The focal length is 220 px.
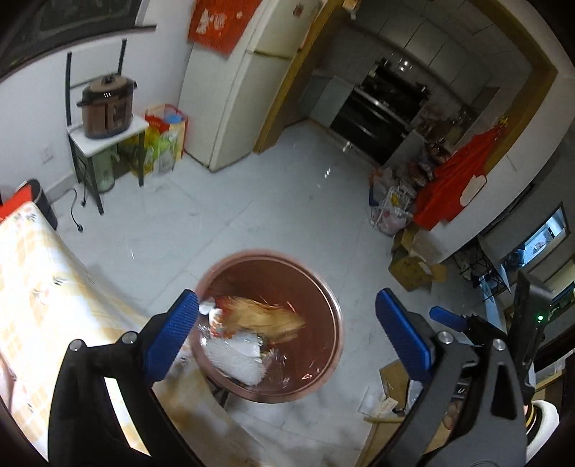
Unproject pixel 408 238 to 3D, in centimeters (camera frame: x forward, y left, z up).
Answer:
(162.2, -98.1, -6.5)

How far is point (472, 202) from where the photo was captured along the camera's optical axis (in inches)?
48.61

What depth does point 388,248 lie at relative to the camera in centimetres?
181.4

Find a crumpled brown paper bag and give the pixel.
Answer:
[266, 316]

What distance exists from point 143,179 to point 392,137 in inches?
109.63

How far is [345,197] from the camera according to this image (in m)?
2.00

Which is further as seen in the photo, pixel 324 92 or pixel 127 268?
pixel 324 92

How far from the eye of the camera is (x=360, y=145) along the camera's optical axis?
8.993 ft

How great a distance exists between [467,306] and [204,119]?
329.6 cm

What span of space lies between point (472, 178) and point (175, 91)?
2.26 m

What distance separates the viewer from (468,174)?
115.4 cm

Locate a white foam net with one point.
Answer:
[235,361]

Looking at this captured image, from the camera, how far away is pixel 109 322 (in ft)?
0.62

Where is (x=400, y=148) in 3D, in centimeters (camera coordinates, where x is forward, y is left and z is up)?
(247.9, -147.2, 107.1)

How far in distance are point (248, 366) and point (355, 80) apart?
11.197 ft

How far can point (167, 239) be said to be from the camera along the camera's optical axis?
1038 millimetres

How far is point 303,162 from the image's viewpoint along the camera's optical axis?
2070 mm

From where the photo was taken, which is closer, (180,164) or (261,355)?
(261,355)

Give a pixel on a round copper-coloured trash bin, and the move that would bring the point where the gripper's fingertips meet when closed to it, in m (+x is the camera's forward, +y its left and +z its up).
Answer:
(325, 287), offset (0.259, -0.069, -0.069)

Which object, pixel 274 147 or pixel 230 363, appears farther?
pixel 274 147
